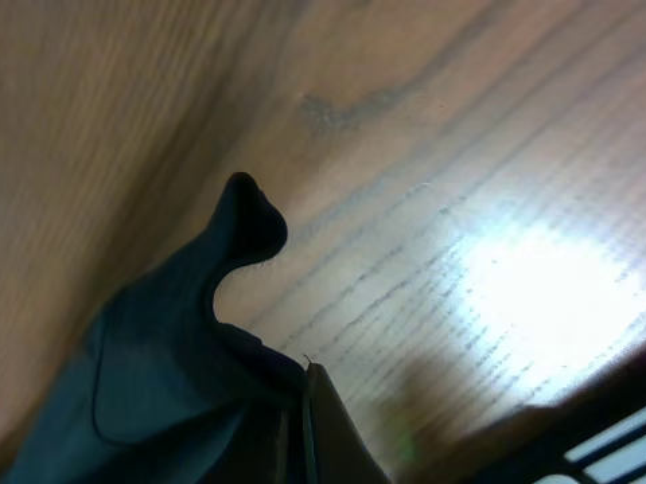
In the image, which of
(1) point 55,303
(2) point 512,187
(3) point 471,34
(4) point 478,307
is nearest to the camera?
(3) point 471,34

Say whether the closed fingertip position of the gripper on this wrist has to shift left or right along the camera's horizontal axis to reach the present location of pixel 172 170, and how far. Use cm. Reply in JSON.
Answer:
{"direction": "left", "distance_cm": 6.9}

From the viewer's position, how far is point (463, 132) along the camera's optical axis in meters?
0.189

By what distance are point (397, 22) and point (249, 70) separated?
0.065 m

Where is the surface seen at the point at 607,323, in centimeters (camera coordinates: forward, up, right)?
(21.4, -3.8, 13.4)

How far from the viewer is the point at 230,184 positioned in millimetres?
214

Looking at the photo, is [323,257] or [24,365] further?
[24,365]

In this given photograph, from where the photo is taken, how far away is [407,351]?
0.237 metres

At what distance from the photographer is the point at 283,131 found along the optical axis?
0.200 meters

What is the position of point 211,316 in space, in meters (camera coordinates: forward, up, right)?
(0.244, -0.042, -0.063)

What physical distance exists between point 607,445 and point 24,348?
34.7 centimetres

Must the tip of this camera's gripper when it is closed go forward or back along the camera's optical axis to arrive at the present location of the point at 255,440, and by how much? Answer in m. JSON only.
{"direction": "back", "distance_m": 0.030}

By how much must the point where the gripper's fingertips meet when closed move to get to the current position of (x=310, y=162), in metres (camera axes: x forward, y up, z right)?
(0.110, 0.072, 0.000)

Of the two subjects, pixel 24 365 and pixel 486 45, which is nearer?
pixel 486 45

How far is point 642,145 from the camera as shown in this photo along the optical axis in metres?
0.182

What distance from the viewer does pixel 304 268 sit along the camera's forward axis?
0.743 feet

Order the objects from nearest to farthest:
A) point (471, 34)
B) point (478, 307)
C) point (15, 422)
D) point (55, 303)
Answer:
point (471, 34)
point (478, 307)
point (55, 303)
point (15, 422)

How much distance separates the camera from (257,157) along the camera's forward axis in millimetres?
207

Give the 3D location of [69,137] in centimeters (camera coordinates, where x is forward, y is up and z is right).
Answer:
(21.7, 5.4, -13.2)

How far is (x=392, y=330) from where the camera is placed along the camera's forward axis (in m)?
0.233

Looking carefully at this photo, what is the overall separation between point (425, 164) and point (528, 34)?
0.203 ft

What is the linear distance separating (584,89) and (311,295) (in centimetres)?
15.1

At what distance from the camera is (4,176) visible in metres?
0.232

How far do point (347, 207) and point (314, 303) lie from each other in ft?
0.187

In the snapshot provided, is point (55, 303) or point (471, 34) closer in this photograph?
point (471, 34)

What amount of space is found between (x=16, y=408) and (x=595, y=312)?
378 mm

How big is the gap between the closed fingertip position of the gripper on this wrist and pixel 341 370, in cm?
16.0
